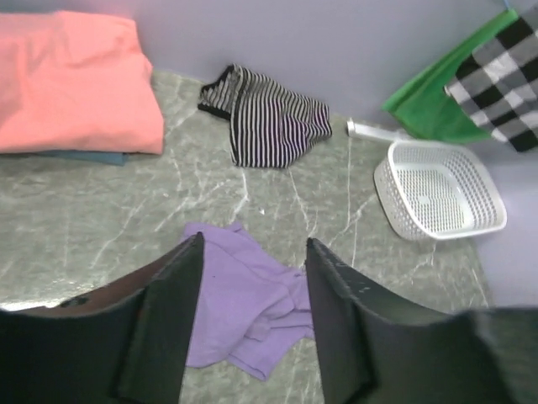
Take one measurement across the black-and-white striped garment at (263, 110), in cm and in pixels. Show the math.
Actual size ≈ 22.2 cm
Endpoints: (232, 64), (296, 158)
Apparent size = sqrt((296 - 232)^2 + (158 - 64)^2) = 114 px
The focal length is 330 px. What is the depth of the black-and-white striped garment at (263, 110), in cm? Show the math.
Depth = focal length * actual size / apparent size = 330 * 22.2 / 114 = 64.3 cm
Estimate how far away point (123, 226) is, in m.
0.503
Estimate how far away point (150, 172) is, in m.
0.556
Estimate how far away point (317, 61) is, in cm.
67.1
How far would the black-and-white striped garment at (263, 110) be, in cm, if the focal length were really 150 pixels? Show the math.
Depth = focal length * actual size / apparent size = 150 * 22.2 / 114 = 29.2 cm
